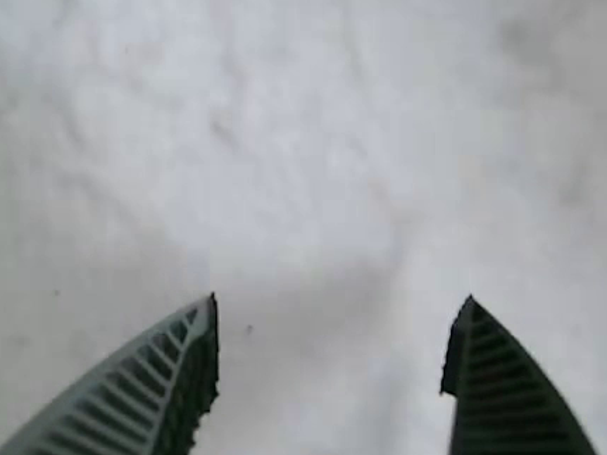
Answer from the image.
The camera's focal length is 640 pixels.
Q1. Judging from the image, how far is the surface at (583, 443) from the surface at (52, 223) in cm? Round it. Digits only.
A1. 12

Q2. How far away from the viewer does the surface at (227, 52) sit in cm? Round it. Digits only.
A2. 14

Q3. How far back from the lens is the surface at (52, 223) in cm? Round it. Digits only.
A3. 15

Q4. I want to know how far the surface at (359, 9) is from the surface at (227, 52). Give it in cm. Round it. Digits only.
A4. 3

